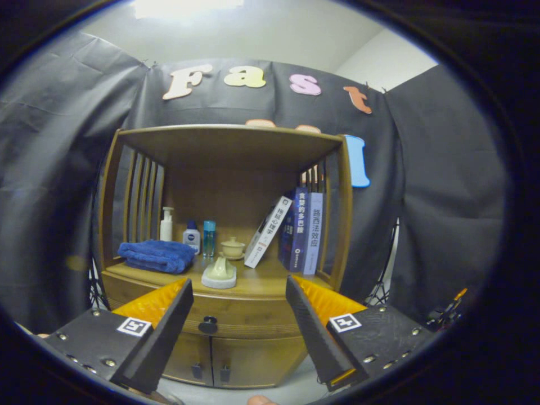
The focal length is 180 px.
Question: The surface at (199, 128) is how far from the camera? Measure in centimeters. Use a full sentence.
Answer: Relative to the camera, the surface at (199, 128) sits at a depth of 35.4 centimeters.

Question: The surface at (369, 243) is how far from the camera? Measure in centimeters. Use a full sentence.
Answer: Relative to the camera, the surface at (369, 243) sits at a depth of 80.0 centimeters.

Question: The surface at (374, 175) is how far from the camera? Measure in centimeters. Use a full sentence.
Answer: Relative to the camera, the surface at (374, 175) sits at a depth of 82.9 centimeters.

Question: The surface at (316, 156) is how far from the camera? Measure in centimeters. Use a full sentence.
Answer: Relative to the camera, the surface at (316, 156) sits at a depth of 51.1 centimeters.

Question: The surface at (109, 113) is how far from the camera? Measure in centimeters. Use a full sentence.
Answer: Relative to the camera, the surface at (109, 113) sits at a depth of 54.3 centimeters.

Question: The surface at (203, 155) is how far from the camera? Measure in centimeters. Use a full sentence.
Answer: Relative to the camera, the surface at (203, 155) sits at a depth of 52.4 centimeters.

